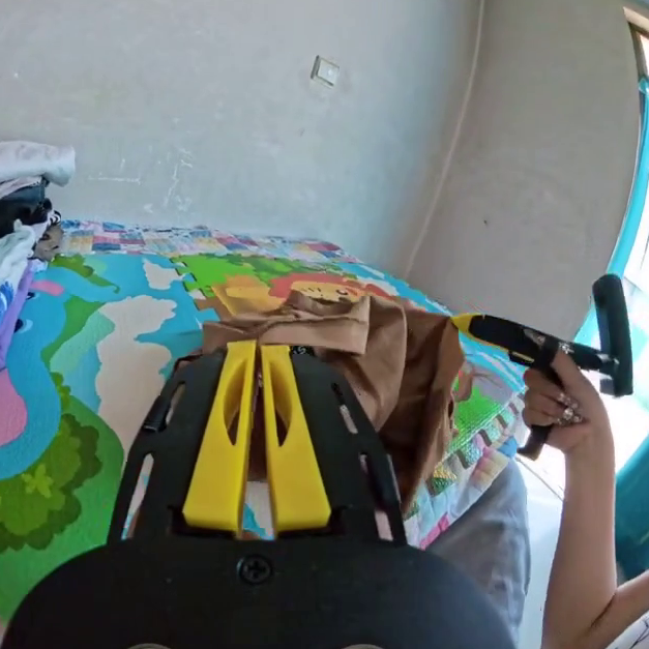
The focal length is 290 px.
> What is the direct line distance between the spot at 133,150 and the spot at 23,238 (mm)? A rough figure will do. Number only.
580
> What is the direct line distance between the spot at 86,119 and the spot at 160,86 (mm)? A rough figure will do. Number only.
241
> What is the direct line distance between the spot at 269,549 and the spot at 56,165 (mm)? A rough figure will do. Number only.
652
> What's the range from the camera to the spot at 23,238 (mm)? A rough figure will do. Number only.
260
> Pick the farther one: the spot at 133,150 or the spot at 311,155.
spot at 311,155
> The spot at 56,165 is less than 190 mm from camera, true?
nope
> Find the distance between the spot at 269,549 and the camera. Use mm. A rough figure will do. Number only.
46
